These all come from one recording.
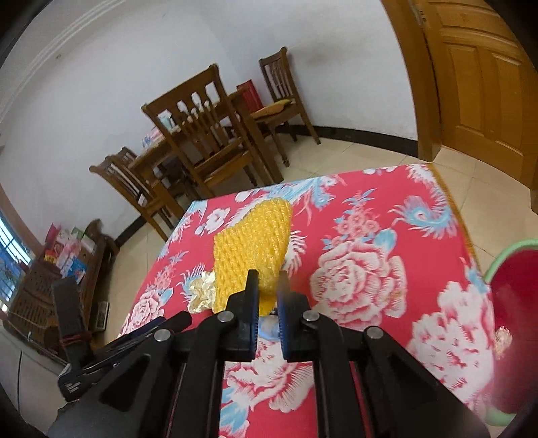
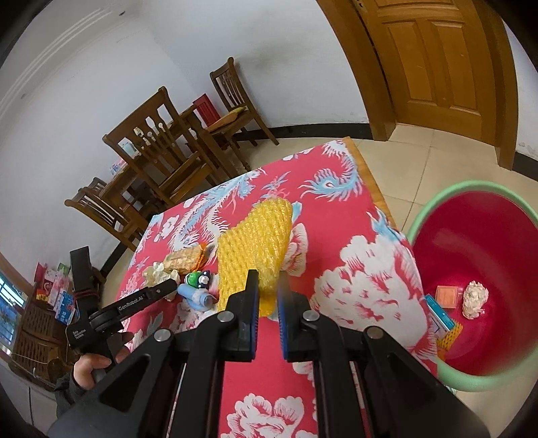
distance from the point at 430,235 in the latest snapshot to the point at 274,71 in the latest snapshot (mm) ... 1572
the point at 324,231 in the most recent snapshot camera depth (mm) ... 232
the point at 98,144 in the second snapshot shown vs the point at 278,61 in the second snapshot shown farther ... point at 98,144 in the second snapshot shown
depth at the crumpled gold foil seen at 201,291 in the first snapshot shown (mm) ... 233
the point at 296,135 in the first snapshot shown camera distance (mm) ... 2035
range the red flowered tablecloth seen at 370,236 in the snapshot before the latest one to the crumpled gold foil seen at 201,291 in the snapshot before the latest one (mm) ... 219
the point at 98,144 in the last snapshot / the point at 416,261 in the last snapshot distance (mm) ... 2741
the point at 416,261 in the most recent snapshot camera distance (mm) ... 226
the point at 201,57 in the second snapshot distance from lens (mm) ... 1518
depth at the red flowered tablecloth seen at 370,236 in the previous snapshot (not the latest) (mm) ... 239
